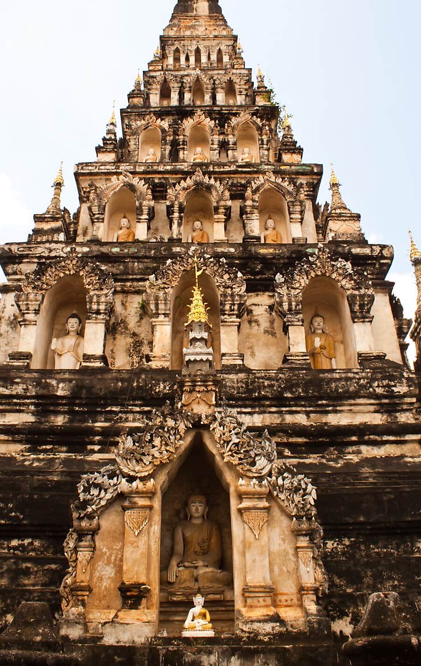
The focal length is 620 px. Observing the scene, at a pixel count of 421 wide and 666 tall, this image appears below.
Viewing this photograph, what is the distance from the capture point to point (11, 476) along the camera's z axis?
11.1 metres

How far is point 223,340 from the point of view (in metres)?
14.1

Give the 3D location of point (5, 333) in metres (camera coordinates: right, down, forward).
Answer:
(-5.06, 0.02, 15.26)

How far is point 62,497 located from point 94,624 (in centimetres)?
315

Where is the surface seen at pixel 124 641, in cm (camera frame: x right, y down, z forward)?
(-104, 370, 750)

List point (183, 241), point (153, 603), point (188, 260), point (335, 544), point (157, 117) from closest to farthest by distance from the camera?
1. point (153, 603)
2. point (335, 544)
3. point (188, 260)
4. point (183, 241)
5. point (157, 117)

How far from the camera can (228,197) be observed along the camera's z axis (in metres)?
17.9

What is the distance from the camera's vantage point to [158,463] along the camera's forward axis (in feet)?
28.4

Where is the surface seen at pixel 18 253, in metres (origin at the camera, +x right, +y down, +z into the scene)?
(-5.04, -2.09, 16.16)

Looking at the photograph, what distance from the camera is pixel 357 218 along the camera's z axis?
17889 mm

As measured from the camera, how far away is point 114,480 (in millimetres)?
8474

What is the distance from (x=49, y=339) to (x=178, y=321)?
10.6 feet

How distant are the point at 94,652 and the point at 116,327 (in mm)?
9156

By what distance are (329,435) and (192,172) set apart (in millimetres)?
10052

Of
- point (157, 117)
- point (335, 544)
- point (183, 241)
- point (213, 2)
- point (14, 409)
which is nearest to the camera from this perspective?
point (335, 544)

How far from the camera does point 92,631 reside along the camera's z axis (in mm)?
7596

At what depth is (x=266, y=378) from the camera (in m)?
13.2

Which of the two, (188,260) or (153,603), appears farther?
(188,260)

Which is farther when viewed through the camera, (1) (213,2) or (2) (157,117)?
(1) (213,2)

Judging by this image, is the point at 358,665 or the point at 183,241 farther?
the point at 183,241

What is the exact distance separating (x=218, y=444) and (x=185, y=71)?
19.1 m

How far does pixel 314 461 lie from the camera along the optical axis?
39.1 feet

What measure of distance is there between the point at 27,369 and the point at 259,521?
23.1 ft
